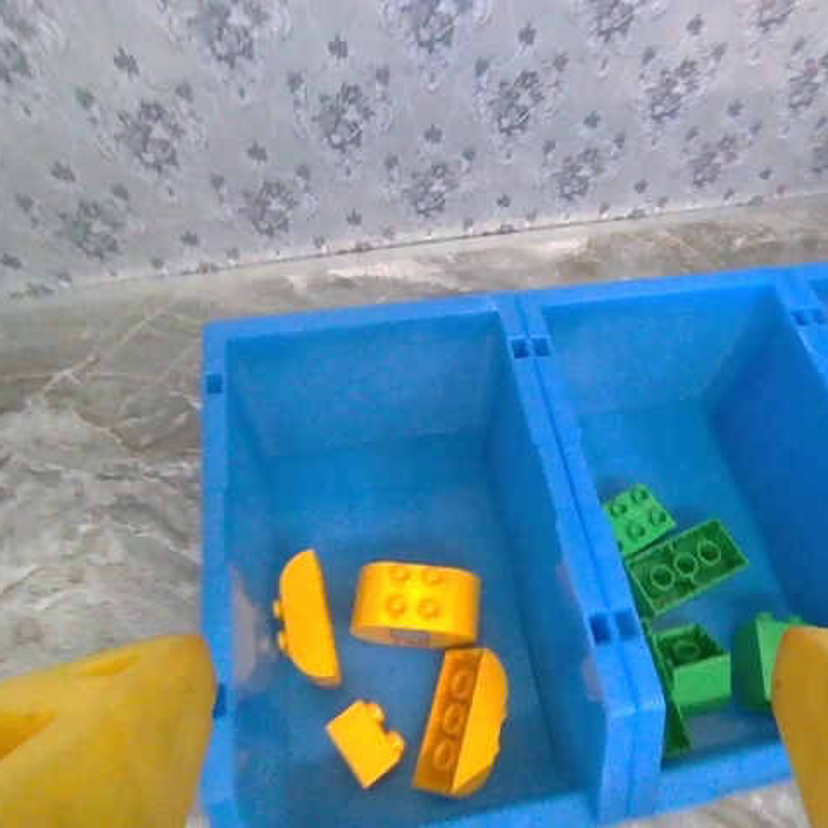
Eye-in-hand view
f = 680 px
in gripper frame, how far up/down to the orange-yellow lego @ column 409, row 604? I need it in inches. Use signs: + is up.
-6.0
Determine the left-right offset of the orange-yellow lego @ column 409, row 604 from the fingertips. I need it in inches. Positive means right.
-1.5
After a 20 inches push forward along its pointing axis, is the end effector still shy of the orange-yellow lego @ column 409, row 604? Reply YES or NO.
NO.
